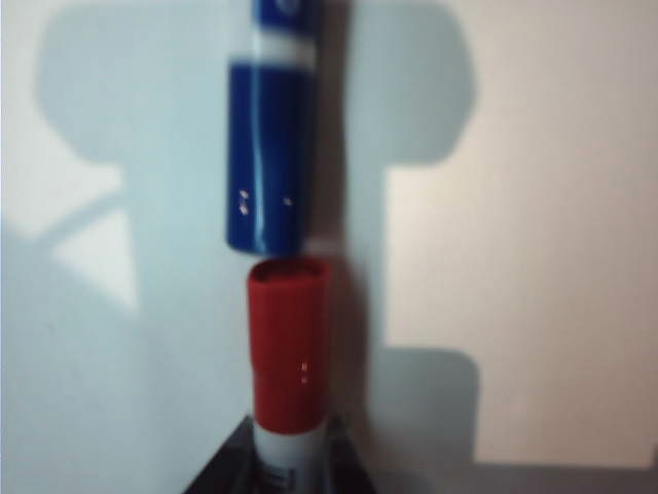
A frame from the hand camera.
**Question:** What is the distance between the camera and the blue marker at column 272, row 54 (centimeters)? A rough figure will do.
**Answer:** 7 centimeters

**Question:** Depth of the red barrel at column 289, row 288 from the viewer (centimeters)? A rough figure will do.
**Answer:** 8 centimeters

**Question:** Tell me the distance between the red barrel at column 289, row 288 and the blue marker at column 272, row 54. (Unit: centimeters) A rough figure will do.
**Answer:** 4 centimeters

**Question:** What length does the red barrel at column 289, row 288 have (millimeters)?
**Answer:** 32 millimeters

